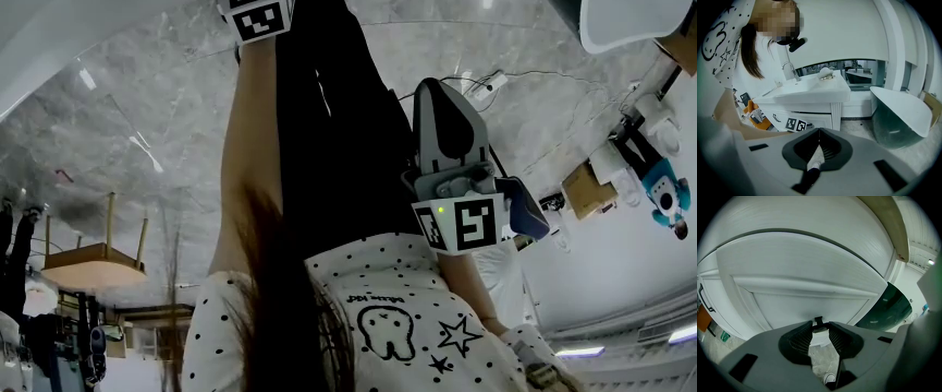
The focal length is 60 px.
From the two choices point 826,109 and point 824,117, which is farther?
point 824,117

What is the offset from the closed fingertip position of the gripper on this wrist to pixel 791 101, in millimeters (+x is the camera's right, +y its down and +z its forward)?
(-136, -39, 162)

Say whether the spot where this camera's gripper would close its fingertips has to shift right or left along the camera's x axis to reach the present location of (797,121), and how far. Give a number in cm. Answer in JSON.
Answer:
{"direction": "left", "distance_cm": 9.2}

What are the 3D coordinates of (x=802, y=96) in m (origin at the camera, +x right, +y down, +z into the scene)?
(-0.073, -0.007, 0.238)

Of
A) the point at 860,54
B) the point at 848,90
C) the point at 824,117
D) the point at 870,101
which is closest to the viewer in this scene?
the point at 848,90

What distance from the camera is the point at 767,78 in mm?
849

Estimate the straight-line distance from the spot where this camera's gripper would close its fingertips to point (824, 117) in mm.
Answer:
244

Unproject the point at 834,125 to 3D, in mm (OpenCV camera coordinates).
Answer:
(92, 174, 353)

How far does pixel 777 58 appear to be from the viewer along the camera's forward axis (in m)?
0.63

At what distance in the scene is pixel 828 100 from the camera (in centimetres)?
22.1

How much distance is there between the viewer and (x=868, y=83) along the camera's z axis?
42.45 inches

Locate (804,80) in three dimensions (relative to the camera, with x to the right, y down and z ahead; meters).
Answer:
(-0.177, -0.205, 0.651)

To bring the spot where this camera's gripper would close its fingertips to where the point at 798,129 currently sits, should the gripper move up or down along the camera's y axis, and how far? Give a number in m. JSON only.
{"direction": "down", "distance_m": 0.083}

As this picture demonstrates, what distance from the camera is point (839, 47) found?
56.9cm

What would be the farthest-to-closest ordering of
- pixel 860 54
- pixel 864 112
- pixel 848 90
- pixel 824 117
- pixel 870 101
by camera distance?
pixel 864 112
pixel 870 101
pixel 860 54
pixel 824 117
pixel 848 90

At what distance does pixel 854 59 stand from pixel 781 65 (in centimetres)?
101.9

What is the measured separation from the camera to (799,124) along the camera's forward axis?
23.7cm

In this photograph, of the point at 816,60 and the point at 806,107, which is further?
the point at 816,60

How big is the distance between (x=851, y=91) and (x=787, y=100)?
98.8cm

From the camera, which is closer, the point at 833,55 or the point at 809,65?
the point at 833,55

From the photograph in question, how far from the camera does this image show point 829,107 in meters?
0.29

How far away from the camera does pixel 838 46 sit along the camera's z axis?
0.57m

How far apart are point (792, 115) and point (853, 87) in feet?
3.41

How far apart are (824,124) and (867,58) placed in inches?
37.09

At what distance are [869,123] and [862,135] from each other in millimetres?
257

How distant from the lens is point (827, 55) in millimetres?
660

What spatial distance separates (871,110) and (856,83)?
78.4 cm
